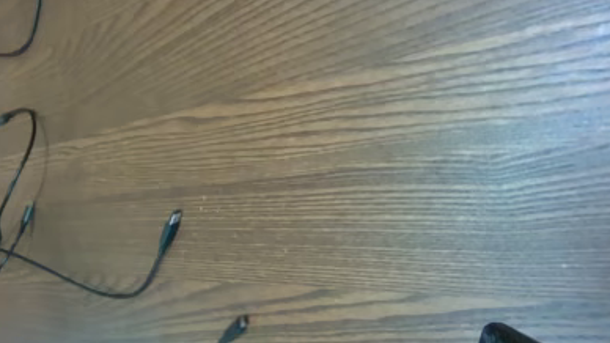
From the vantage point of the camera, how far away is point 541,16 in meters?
0.320

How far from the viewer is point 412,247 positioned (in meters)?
0.370

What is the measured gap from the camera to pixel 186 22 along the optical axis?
1.547 ft

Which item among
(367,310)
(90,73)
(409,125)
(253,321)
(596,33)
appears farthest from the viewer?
(90,73)

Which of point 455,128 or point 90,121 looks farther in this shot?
point 90,121

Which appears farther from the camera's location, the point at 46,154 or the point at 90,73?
the point at 46,154

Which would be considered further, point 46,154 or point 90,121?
point 46,154

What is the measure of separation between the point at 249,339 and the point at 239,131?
0.604 feet

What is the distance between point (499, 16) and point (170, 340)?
0.409 m

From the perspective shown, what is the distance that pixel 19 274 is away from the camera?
2.191 feet

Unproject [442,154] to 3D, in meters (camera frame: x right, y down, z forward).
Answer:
(0.090, -0.011, 0.355)

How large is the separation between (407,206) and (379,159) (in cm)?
3.9

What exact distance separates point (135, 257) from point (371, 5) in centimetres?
34.8

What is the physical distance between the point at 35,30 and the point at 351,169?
1.571 feet

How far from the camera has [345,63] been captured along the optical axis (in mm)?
388

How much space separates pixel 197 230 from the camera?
0.478 meters

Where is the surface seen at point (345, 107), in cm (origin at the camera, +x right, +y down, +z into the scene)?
(2.9, -4.8, 39.0)

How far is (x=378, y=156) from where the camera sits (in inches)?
14.91

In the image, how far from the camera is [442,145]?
35.5cm

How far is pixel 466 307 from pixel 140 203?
0.328 meters

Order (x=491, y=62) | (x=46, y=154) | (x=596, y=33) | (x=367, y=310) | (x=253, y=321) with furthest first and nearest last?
(x=46, y=154)
(x=253, y=321)
(x=367, y=310)
(x=491, y=62)
(x=596, y=33)

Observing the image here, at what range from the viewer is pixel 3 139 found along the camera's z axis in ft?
2.212

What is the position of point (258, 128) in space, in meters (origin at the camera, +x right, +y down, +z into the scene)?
(-0.041, -0.037, 0.434)
